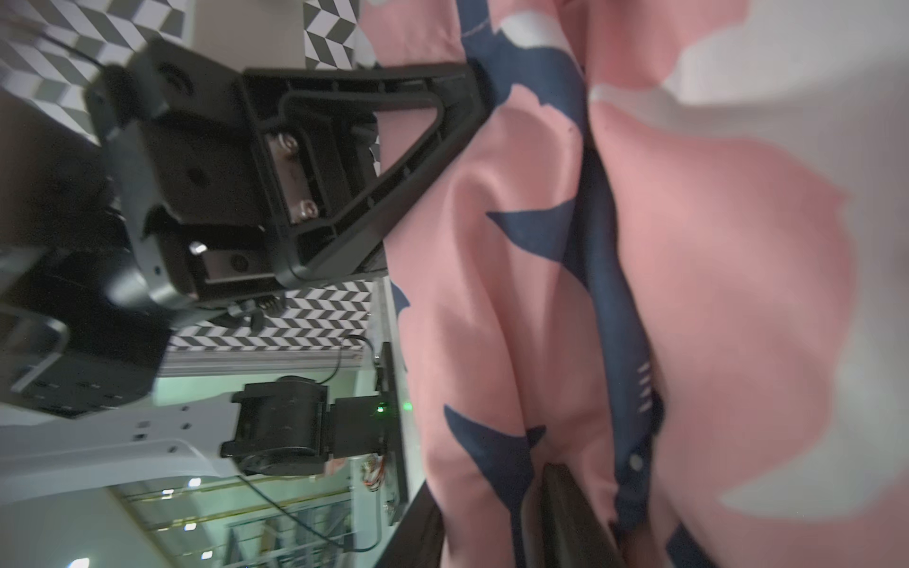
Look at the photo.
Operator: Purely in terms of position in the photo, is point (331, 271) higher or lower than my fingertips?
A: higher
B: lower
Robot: A
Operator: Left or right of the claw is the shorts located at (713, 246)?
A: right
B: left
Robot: A
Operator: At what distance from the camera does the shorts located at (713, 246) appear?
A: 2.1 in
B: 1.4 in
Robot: A
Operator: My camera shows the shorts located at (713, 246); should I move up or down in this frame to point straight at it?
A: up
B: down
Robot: A
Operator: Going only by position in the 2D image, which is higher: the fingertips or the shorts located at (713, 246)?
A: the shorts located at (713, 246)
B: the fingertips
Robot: A
